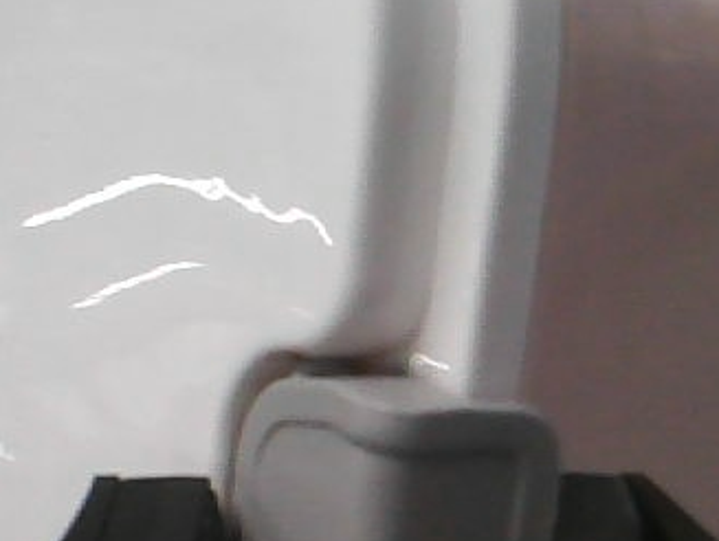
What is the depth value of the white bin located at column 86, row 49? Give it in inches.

6.9 inches

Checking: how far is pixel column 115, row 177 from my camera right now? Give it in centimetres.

17.5 centimetres

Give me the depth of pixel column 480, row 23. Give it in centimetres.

14.0 centimetres

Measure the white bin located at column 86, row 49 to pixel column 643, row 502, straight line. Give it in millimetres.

116 millimetres

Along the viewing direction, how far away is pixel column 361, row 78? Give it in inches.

5.4 inches

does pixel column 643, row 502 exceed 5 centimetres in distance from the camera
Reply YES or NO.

YES

